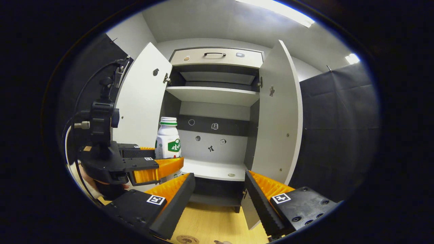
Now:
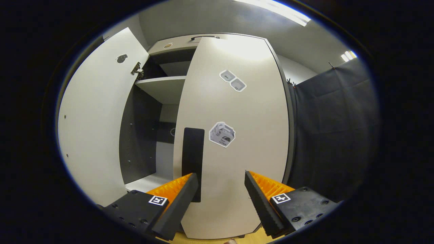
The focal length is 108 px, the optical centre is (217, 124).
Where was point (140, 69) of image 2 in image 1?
[168, 79]
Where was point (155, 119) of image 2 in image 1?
[176, 113]
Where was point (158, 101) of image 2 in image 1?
[178, 99]
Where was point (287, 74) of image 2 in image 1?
hidden
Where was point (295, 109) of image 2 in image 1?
hidden
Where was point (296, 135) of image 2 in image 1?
hidden
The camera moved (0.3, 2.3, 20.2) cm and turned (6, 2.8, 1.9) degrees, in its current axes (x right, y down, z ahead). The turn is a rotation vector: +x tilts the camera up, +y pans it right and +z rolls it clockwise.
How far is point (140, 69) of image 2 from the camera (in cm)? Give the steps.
Match in image 1: (168, 79)
Lens distortion: too large to triangulate
Depth: about 26.7 cm
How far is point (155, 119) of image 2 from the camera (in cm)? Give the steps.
Match in image 1: (176, 113)
Lens distortion: too large to triangulate
Depth: about 46.3 cm
